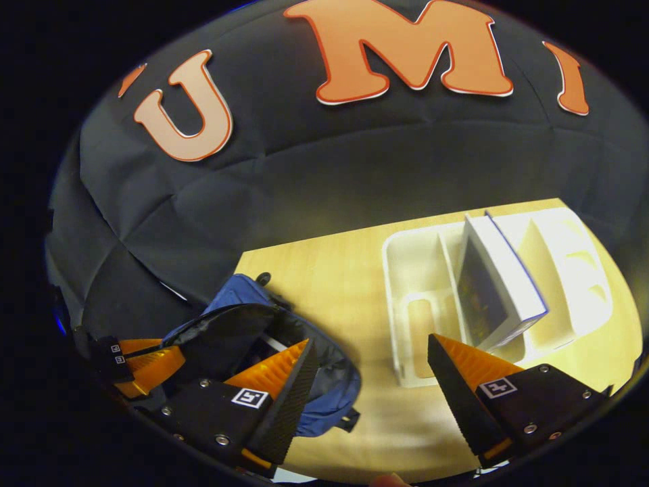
Q1. ok so the spot at <364, 319> and the open bag near <333, 383>, which one is further away from the camera in this shot
A1. The spot at <364, 319>.

Q2. Tell me the distance from the viewpoint to the spot at <516, 237>. Give it in inches.
A2. ~10.0 in.

Q3. Which would the camera see as farther away: the spot at <437, 201> or the spot at <378, 111>?
A3. The spot at <437, 201>.

Q4. How far away does the spot at <393, 109> sit from the point where this was shot in inches?
A4. ~11.7 in.

Q5. From the viewpoint of this shot, is the spot at <286, 256> under 60 in away? Return a boolean.
A5. True

